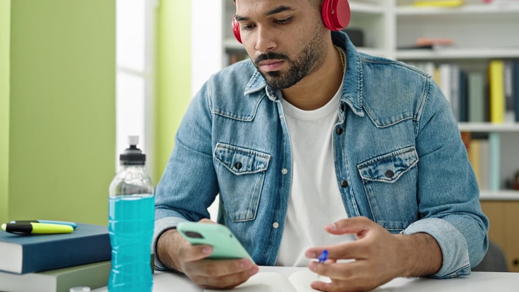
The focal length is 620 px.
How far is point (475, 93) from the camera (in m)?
3.357
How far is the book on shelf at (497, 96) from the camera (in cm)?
332.8
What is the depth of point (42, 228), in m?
0.982
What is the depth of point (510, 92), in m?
3.314
